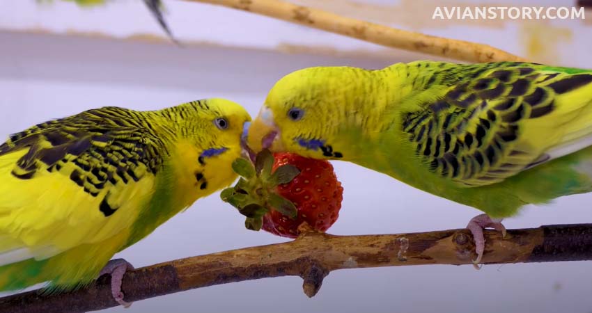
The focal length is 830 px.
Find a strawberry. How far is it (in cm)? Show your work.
Position in the image: (286, 193)
Edge pixels: (223, 190), (342, 199)
Size in the image = √((342 − 223)² + (199 − 190)²) = 119 px
Actual size ≈ 3.9 cm
Distance from the camera = focal length × actual size ÷ size in the image = 830 × 3.9 ÷ 119 = 27.2 cm
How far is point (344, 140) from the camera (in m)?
0.27
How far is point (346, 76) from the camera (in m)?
0.27
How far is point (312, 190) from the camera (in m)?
0.27
